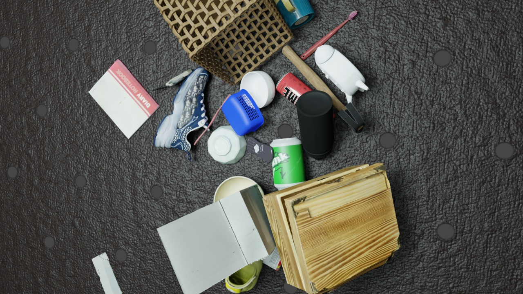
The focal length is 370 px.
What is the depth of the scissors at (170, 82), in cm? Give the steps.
Edges: (154, 90), (191, 69)
Actual size across the line of sight ≈ 12.9 cm
Size in the image = sqrt((191 - 154)^2 + (90 - 69)^2) = 43 px
Depth = focal length * actual size / size in the image = 370 * 12.9 / 43 = 111.0 cm
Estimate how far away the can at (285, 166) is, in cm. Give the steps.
Edges: (285, 138), (290, 186)
Actual size across the line of sight ≈ 13.4 cm
Size in the image = sqrt((290 - 285)^2 + (186 - 138)^2) = 48 px
Depth = focal length * actual size / size in the image = 370 * 13.4 / 48 = 103.3 cm
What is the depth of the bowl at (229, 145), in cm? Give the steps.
Edges: (207, 145), (246, 145)
Actual size across the line of sight ≈ 11.4 cm
Size in the image = 246 - 207 = 39 px
Depth = focal length * actual size / size in the image = 370 * 11.4 / 39 = 108.2 cm
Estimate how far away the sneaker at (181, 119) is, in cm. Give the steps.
Edges: (203, 67), (165, 147)
Actual size across the line of sight ≈ 26.0 cm
Size in the image = sqrt((203 - 165)^2 + (147 - 67)^2) = 89 px
Depth = focal length * actual size / size in the image = 370 * 26.0 / 89 = 108.1 cm
